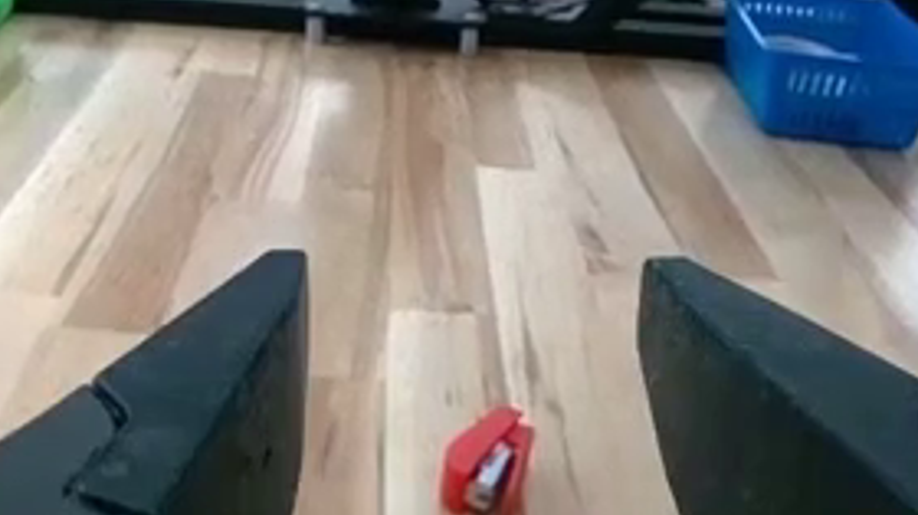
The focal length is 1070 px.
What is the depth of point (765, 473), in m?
0.079
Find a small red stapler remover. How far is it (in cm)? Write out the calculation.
Position in the image: (490, 454)
Opposite edges: (478, 512), (495, 411)
Size in the image = √((495 − 478)² + (512 − 411)²) = 102 px
Physical size ≈ 3.3 cm
Distance from the camera = focal length × physical size ÷ size in the image = 1070 × 3.3 ÷ 102 = 34.6 cm
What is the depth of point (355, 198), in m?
0.528
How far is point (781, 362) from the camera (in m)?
0.080
